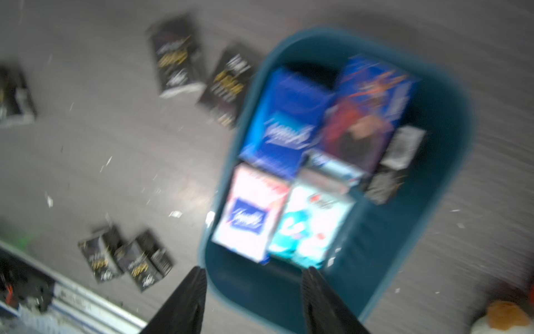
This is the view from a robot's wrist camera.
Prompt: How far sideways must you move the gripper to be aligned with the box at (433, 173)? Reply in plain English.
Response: To line the gripper up with the box at (433, 173), it needs to move 0.139 metres to the right.

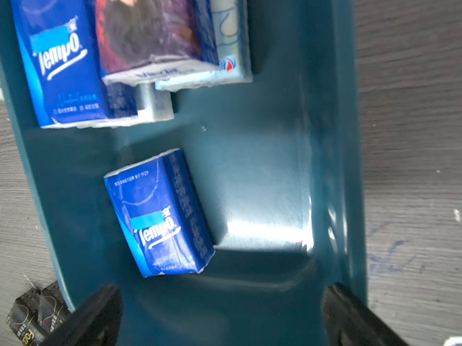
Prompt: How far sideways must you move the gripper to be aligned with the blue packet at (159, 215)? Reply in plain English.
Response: To line the gripper up with the blue packet at (159, 215), it needs to move 0.044 metres to the left.

